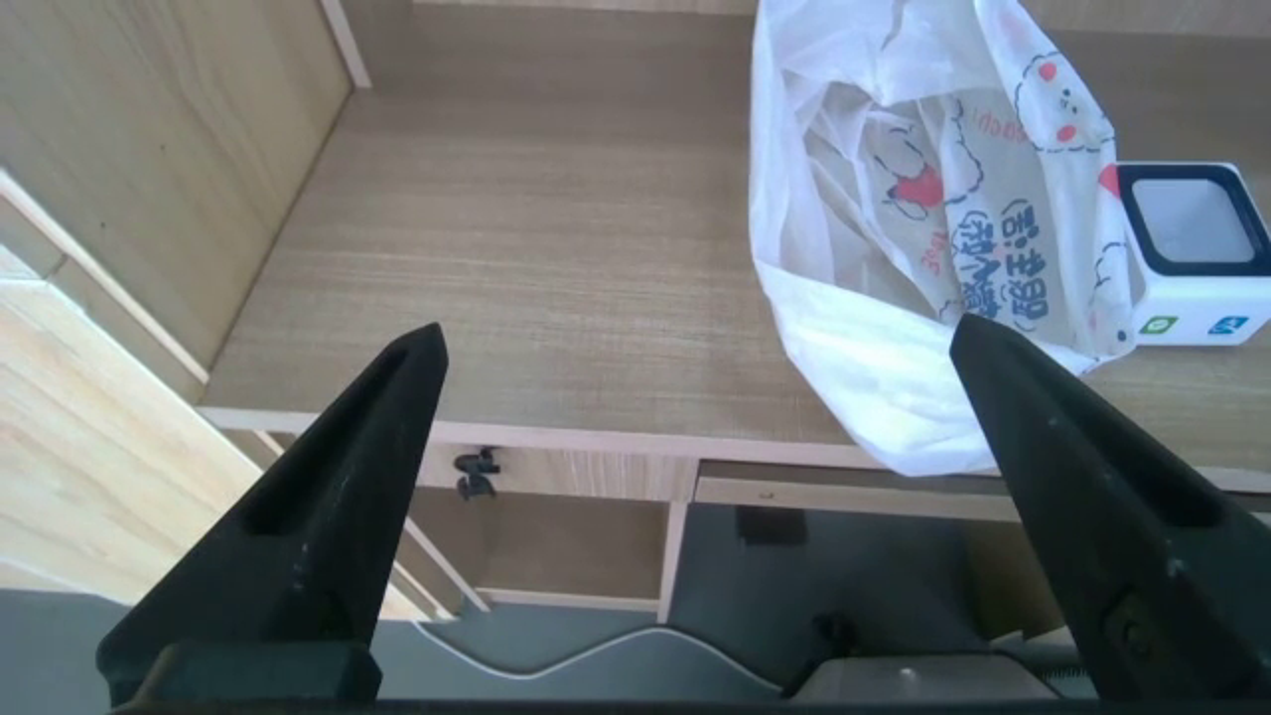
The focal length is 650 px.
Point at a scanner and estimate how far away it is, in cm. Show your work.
Pixel: (1192, 251)
Edge pixels: (1192, 163), (1192, 344)
Size in pixels = 344 - 163 = 181 px
Real size ≈ 12.4 cm
Depth = focal length × real size / size in pixels = 650 × 12.4 / 181 = 44.5 cm
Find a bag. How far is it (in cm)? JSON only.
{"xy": [934, 219], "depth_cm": 49.8}
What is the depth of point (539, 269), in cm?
47.0
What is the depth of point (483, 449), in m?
0.441
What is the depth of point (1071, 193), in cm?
41.2
